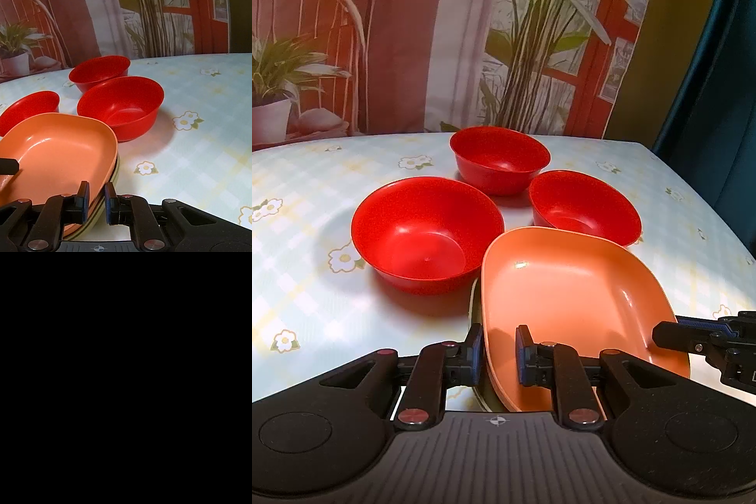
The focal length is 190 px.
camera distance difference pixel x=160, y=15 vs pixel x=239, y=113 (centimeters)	20.2
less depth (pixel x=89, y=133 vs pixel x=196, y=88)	pixel x=89, y=133
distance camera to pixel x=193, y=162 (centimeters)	22.0
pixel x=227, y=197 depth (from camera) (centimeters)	17.8
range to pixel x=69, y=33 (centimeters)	54.8
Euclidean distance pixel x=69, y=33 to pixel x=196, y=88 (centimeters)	42.3
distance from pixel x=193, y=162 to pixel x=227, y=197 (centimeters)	5.9
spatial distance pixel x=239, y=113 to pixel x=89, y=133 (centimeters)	22.7
